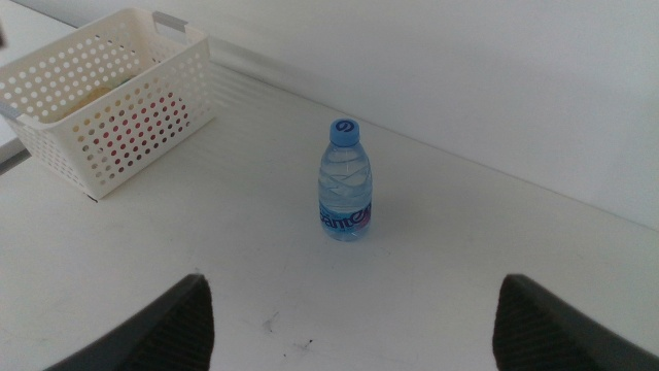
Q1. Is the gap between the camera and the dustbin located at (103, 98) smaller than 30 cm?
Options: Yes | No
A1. No

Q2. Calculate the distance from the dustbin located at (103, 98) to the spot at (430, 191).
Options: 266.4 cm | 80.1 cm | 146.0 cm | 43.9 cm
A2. 43.9 cm

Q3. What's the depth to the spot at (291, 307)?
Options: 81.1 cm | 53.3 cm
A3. 53.3 cm

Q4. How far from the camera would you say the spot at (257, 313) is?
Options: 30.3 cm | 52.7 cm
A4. 52.7 cm

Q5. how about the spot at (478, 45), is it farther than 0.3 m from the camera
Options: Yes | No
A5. Yes

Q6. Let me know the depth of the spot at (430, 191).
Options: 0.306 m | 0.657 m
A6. 0.657 m

